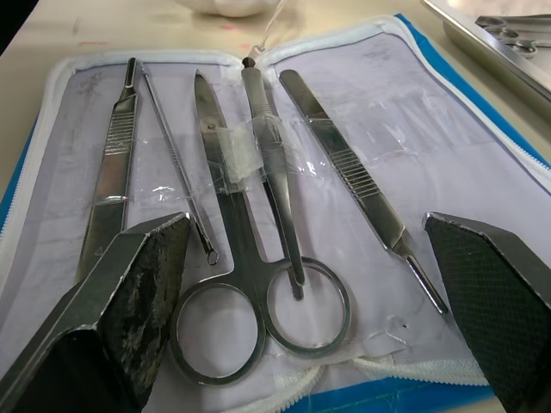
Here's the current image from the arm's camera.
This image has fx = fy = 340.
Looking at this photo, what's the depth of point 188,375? 0.081 metres
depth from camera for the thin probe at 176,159 0.120 metres
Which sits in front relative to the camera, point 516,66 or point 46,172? point 46,172
